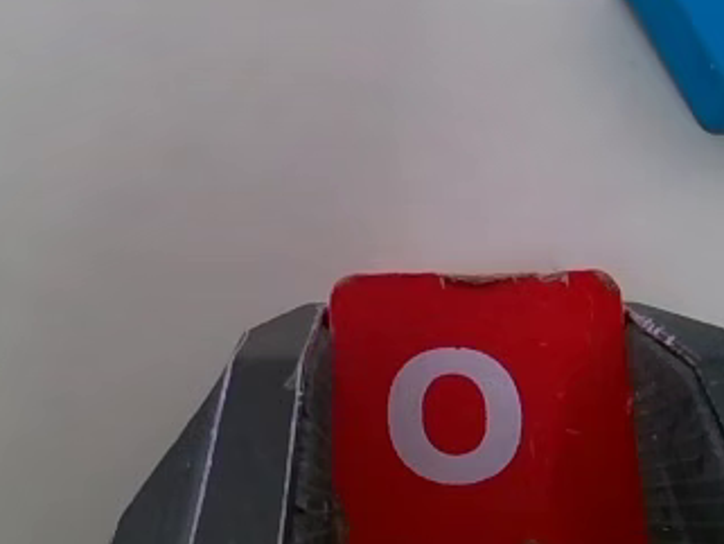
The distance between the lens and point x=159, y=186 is 11 centimeters.
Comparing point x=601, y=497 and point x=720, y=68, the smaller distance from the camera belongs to point x=601, y=497.
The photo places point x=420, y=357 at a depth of 9 centimeters.
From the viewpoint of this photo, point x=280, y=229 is 11 centimeters away.
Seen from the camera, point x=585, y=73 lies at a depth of 12 centimeters.
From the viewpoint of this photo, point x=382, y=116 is 11 centimeters away.
